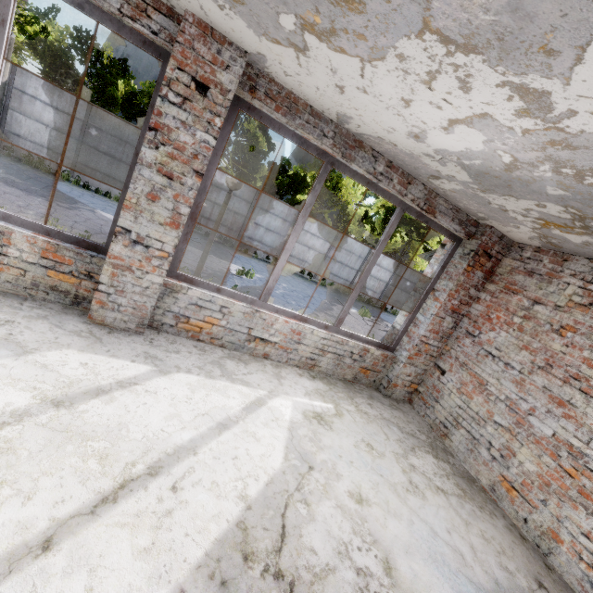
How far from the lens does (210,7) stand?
238 centimetres

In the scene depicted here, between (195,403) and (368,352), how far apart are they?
297cm

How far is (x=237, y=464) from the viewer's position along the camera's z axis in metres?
2.51

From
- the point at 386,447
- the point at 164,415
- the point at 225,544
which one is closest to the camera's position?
the point at 225,544

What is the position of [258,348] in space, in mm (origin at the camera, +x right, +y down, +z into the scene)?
(-546, 761, 4312)

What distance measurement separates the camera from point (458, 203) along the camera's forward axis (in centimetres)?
417

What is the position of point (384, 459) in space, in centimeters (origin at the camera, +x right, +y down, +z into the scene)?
(105, 193, 352)

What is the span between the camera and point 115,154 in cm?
1490

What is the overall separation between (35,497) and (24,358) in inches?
51.6

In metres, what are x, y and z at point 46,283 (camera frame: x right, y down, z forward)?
(-2.73, -0.14, 3.24)

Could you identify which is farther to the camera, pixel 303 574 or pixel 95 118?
pixel 95 118

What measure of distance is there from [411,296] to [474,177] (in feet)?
8.43

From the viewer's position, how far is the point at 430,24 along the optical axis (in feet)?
5.02

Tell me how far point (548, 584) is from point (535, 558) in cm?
26

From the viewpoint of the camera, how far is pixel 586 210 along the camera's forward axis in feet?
8.57

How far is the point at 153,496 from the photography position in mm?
1981

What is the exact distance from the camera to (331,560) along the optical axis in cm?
213

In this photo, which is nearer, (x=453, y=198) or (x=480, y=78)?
(x=480, y=78)

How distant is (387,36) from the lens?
1.75 metres

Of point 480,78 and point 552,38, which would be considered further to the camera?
point 480,78

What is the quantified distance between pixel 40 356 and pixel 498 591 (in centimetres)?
445

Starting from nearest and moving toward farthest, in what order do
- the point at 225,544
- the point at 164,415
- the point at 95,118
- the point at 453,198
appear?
the point at 225,544
the point at 164,415
the point at 453,198
the point at 95,118

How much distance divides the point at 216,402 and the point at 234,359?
981 mm
